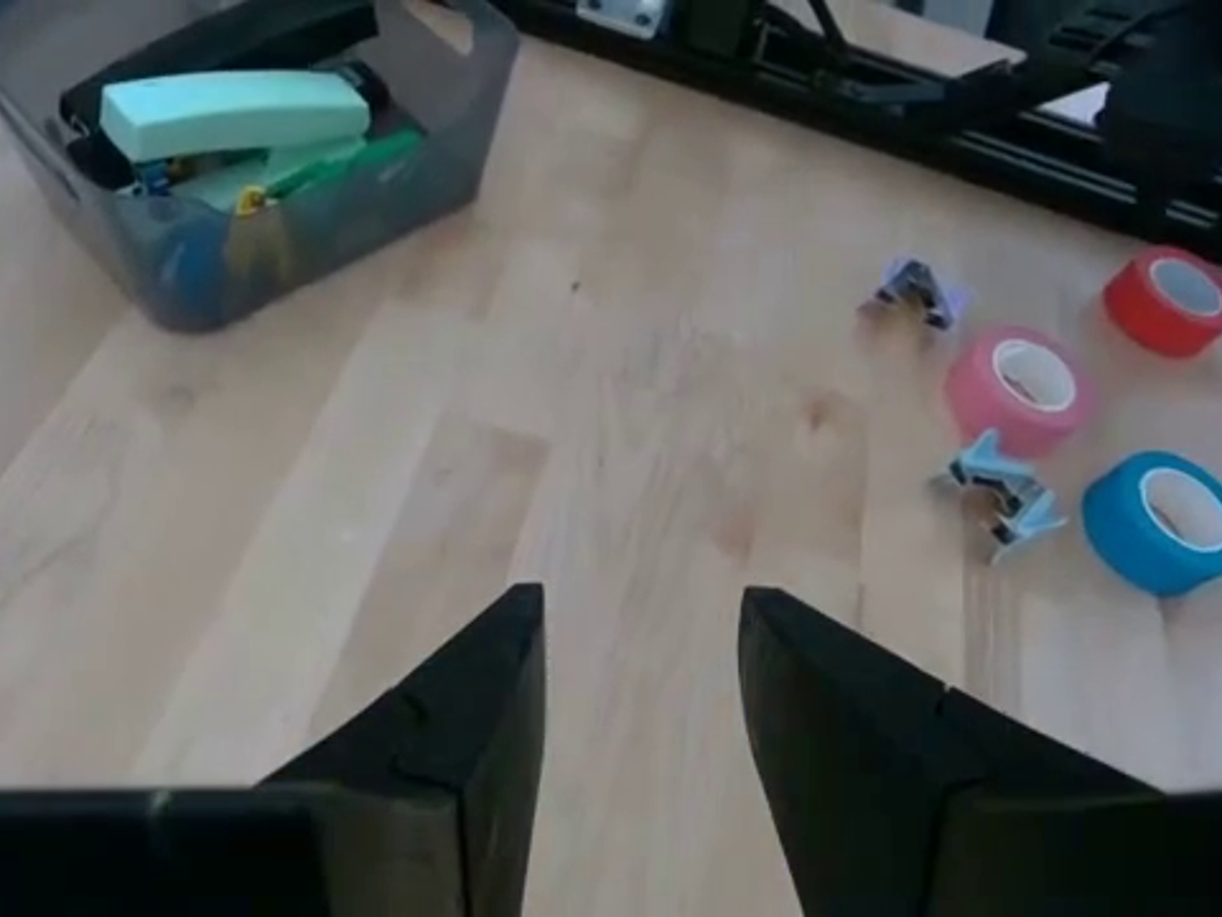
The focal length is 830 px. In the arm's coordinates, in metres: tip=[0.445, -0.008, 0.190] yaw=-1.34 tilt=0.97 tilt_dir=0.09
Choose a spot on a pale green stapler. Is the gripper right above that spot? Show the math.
Pale green stapler: pixel (238, 115)
Going straight down, the gripper lands at: (475, 860)
Error right in the picture ≈ -0.123 m
Error up in the picture ≈ 0.271 m
Picture right, in the arm's axes = (cos(yaw), sin(yaw)) = (cos(-1.34), sin(-1.34)) = (0.229, -0.973)
Picture up, in the arm's axes = (-sin(yaw), cos(yaw)) = (0.973, 0.229)
Move = error right × picture right + error up × picture up = -0.123 × (0.229, -0.973) + 0.271 × (0.973, 0.229) = (0.236, 0.182) m
New position = tip + move = (0.445, -0.008) + (0.236, 0.182) = (0.681, 0.174) m
Length of the move = √(0.236² + 0.182²) = 0.298 m
Lined up (within 0.02 m)? 0.298 ≥ 0.02, so no
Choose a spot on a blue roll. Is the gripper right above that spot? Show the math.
Blue roll: pixel (1162, 518)
Going straight down, the gripper lands at: (475, 860)
Error right in the picture ≈ 0.293 m
Error up in the picture ≈ 0.142 m
Picture right, in the arm's axes = (cos(yaw), sin(yaw)) = (cos(-1.34), sin(-1.34)) = (0.229, -0.973)
Picture up, in the arm's axes = (-sin(yaw), cos(yaw)) = (0.973, 0.229)
Move = error right × picture right + error up × picture up = 0.293 × (0.229, -0.973) + 0.142 × (0.973, 0.229) = (0.205, -0.253) m
New position = tip + move = (0.445, -0.008) + (0.205, -0.253) = (0.650, -0.261) m
Length of the move = √(0.205² + (-0.253)²) = 0.326 m
Lined up (within 0.02 m)? 0.326 ≥ 0.02, so no
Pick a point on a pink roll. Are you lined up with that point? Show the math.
Pink roll: pixel (1014, 385)
Going straight down, the gripper lands at: (475, 860)
Error right in the picture ≈ 0.241 m
Error up in the picture ≈ 0.209 m
Picture right, in the arm's axes = (cos(yaw), sin(yaw)) = (cos(-1.34), sin(-1.34)) = (0.229, -0.973)
Picture up, in the arm's axes = (-sin(yaw), cos(yaw)) = (0.973, 0.229)
Move = error right × picture right + error up × picture up = 0.241 × (0.229, -0.973) + 0.209 × (0.973, 0.229) = (0.259, -0.187) m
New position = tip + move = (0.445, -0.008) + (0.259, -0.187) = (0.704, -0.195) m
Length of the move = √(0.259² + (-0.187)²) = 0.319 m
Lined up (within 0.02 m)? 0.319 ≥ 0.02, so no
